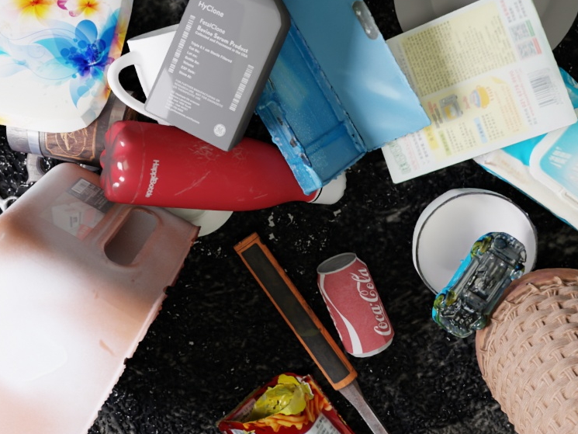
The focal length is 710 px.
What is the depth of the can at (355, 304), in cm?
72.6
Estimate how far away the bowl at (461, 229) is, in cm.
69.9
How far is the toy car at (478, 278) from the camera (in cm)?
65.5
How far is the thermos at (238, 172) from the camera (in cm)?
66.3
